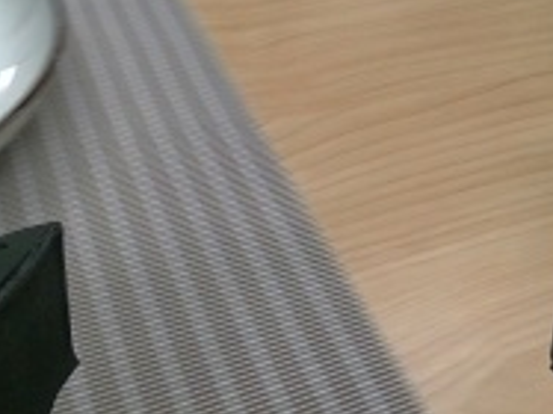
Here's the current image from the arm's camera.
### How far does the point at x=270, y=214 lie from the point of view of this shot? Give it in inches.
About 8.7 inches

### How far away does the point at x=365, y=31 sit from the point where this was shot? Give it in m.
About 0.308 meters

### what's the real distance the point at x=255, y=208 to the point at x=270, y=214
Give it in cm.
About 0.6 centimeters

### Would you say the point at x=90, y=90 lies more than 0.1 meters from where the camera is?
Yep

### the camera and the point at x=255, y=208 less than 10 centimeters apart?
Nope

